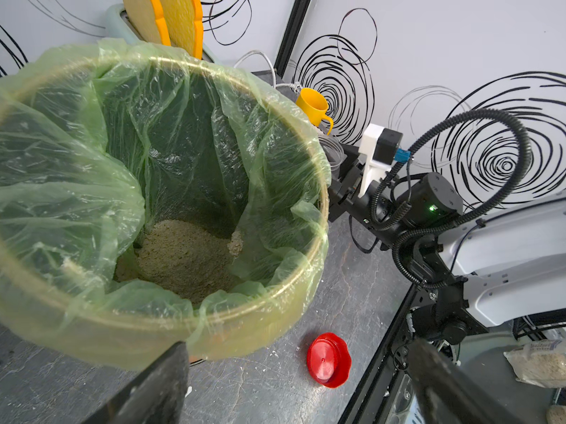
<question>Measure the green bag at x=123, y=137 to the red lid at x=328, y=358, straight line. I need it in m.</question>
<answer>0.411 m</answer>
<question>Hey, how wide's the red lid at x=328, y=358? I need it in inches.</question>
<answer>2.9 in</answer>
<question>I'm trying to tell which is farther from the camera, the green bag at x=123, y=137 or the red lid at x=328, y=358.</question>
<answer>the red lid</answer>
